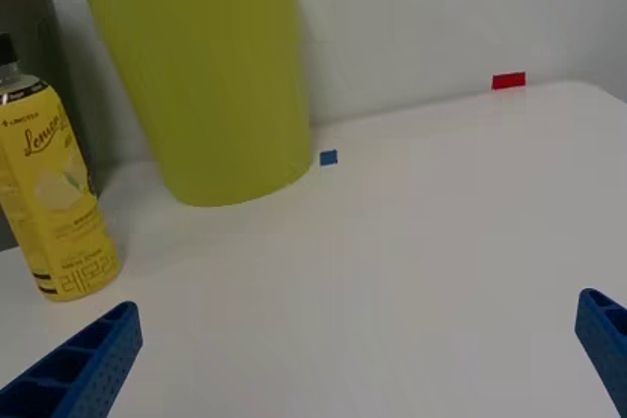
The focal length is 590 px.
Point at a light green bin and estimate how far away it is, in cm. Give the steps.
Location: (217, 77)
Opposite edges: (130, 97), (301, 66)
Apparent size = √((301 − 130)² + (97 − 66)²) = 174 px
Physical size ≈ 16.4 cm
Depth = focal length × physical size / apparent size = 590 × 16.4 / 174 = 55.6 cm
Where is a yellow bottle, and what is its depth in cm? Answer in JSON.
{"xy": [45, 192], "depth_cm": 42.7}
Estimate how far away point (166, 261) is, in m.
0.495
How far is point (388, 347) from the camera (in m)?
0.358
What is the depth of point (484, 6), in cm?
70.8
